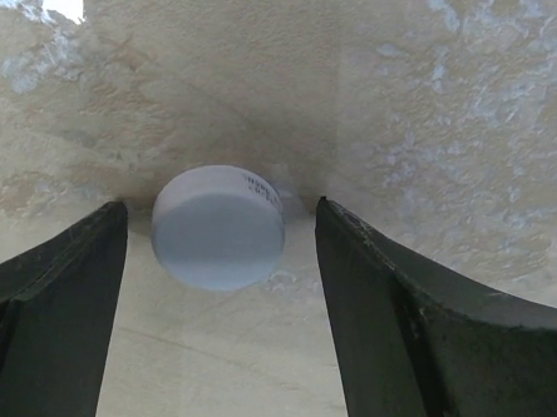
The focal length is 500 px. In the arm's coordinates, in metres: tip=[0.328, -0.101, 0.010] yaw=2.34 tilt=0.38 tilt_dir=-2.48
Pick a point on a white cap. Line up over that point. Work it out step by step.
White cap: at (217, 216)
Going straight down, the gripper lands at: (218, 210)
Offset right in the image ≈ 0.000 m
Offset up in the image ≈ 0.006 m
Image right, in the arm's axes = (cos(yaw), sin(yaw)) = (cos(2.34), sin(2.34)) = (-0.696, 0.718)
Image up, in the arm's axes = (-sin(yaw), cos(yaw)) = (-0.718, -0.696)
Move = offset right × image right + offset up × image up = 0.000 × (-0.696, 0.718) + 0.006 × (-0.718, -0.696) = (-0.004, -0.004) m
Goal = tip + move = (0.328, -0.101) + (-0.004, -0.004) = (0.324, -0.105) m
Length of the move = √((-0.004)² + (-0.004)²) = 0.006 m
Lined up to begin with (within 0.02 m)? 0.006 < 0.02, so yes
